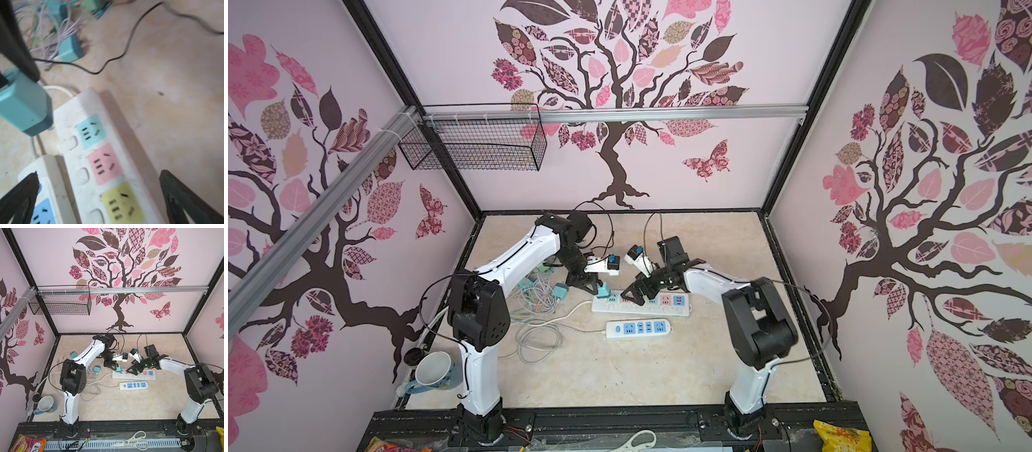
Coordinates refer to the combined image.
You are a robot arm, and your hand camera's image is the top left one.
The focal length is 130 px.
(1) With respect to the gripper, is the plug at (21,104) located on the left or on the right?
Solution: The plug at (21,104)? left.
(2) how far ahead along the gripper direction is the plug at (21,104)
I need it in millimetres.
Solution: Still 21 mm.
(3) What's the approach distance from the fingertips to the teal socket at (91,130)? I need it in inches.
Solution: 3.0 in or so.
